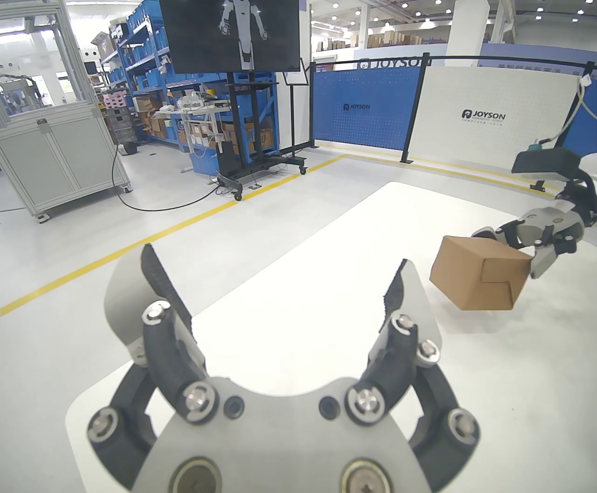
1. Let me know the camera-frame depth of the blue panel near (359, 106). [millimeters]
About 2924 millimeters
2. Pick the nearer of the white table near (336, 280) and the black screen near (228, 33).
The white table
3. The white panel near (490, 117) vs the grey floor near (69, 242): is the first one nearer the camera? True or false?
False
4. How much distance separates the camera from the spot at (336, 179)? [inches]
About 98.3 inches
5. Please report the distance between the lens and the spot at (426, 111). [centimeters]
About 247.3 centimeters
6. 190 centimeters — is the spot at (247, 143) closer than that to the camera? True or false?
False
